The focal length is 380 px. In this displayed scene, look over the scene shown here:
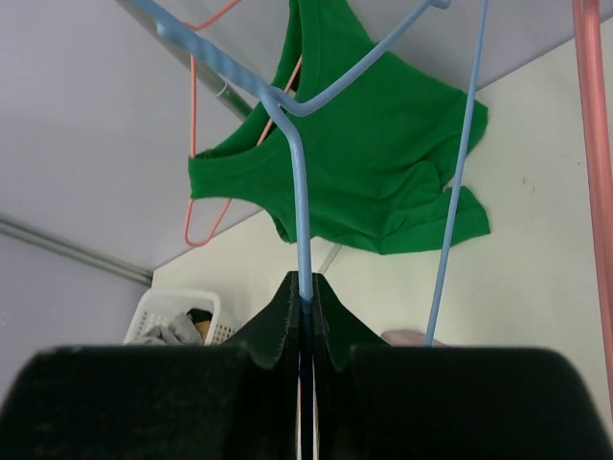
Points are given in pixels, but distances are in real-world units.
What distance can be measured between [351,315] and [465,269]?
467 mm

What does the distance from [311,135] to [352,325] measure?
395mm

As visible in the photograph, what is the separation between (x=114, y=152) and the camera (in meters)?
0.67

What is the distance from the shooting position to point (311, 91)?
43.1 centimetres

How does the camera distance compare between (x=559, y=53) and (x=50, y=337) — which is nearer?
(x=559, y=53)

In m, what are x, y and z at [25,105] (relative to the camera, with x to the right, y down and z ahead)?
(-0.439, -0.197, 0.571)

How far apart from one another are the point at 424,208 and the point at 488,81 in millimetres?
265

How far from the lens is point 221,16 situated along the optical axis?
0.50 meters

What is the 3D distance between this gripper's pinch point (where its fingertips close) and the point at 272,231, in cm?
65.8

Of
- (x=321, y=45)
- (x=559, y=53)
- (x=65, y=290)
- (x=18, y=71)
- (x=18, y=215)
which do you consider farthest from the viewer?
(x=65, y=290)

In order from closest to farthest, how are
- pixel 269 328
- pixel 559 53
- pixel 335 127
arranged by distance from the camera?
pixel 269 328
pixel 335 127
pixel 559 53

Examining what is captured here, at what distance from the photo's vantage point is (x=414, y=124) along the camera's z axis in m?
0.56

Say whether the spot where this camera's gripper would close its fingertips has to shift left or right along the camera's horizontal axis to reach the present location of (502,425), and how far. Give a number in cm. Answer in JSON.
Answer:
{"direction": "right", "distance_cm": 1.7}

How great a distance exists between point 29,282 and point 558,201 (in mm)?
982

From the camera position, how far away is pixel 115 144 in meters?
0.65

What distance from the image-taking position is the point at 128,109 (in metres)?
0.60

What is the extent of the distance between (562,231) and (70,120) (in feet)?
2.44

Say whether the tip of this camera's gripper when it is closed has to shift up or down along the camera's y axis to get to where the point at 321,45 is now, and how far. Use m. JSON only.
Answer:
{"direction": "up", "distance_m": 0.227}

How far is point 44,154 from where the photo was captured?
65.3 centimetres

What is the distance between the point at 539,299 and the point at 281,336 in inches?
18.40

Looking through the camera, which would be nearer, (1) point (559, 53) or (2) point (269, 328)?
(2) point (269, 328)

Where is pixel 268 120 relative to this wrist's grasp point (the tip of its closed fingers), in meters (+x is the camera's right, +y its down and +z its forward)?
(-0.046, -0.149, 0.279)

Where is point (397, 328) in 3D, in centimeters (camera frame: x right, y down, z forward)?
(12.7, 13.6, 54.2)

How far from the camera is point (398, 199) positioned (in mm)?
605

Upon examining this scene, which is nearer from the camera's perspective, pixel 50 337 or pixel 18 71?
pixel 18 71

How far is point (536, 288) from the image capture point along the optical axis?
0.46m

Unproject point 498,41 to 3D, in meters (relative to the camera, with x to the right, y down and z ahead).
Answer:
(0.290, -0.296, 0.571)
